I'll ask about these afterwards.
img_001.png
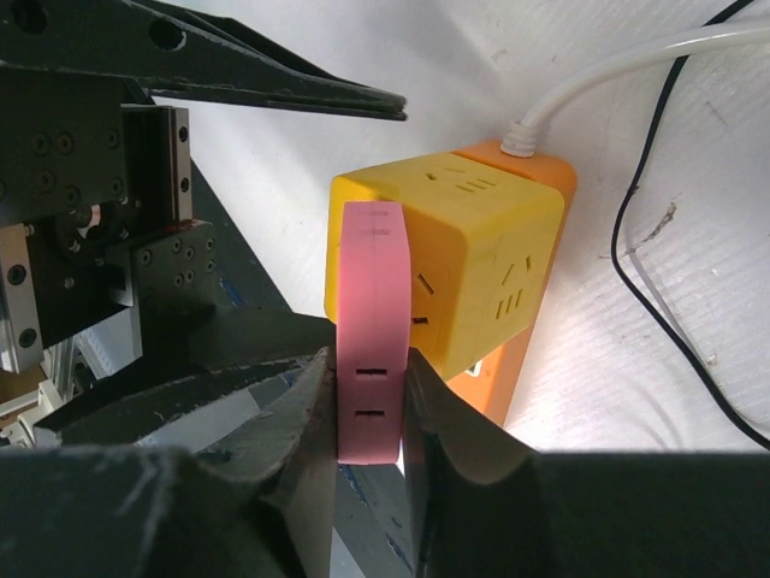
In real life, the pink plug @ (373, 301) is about 6.9cm long.
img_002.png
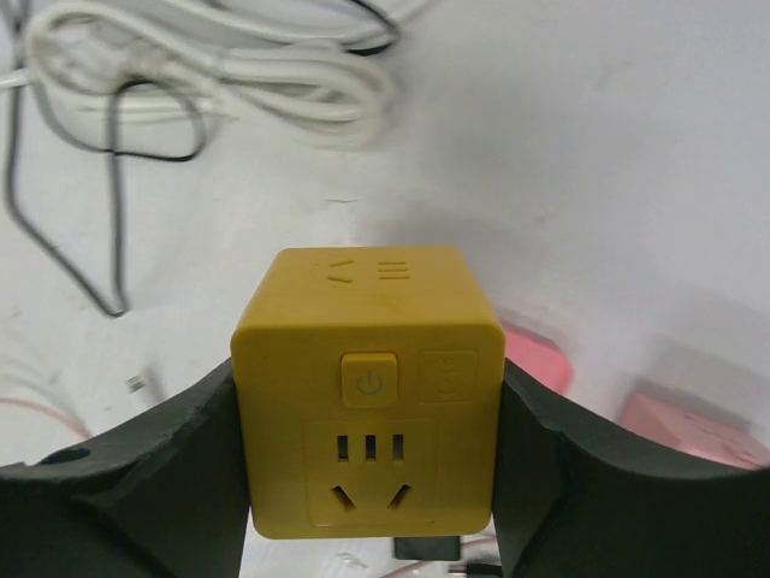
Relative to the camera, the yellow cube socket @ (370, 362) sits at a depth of 10.5cm.
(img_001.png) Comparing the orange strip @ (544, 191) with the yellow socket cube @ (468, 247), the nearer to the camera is the yellow socket cube.
